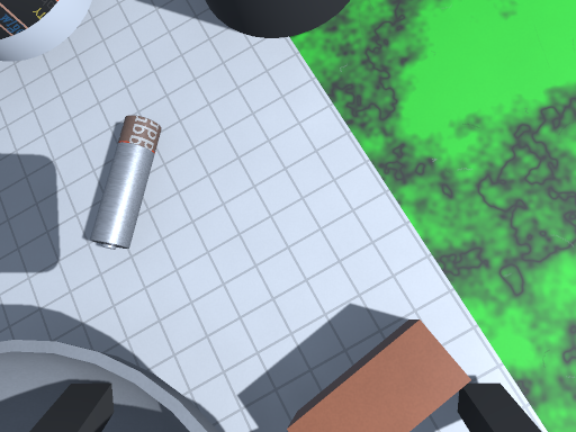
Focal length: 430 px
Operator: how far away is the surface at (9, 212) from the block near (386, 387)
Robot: 16 cm
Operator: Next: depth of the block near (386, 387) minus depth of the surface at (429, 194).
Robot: -4 cm
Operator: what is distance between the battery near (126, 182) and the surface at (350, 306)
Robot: 9 cm
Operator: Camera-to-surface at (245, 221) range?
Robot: 16 cm
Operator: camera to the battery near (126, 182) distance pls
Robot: 16 cm
